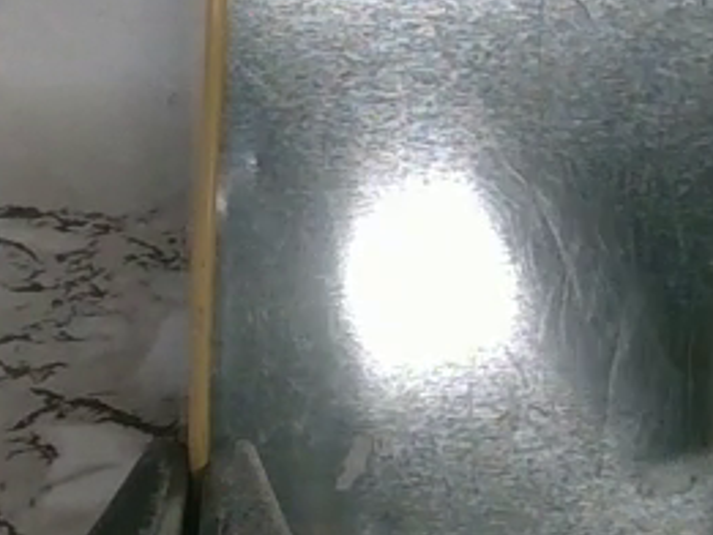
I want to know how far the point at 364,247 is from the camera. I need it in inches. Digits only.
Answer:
7.4
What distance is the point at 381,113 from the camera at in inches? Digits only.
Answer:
7.3
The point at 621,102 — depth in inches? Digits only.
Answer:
7.6
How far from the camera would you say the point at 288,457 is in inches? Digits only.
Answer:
7.4
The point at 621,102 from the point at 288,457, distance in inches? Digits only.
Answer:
3.0
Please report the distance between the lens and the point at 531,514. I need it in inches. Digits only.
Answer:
7.7
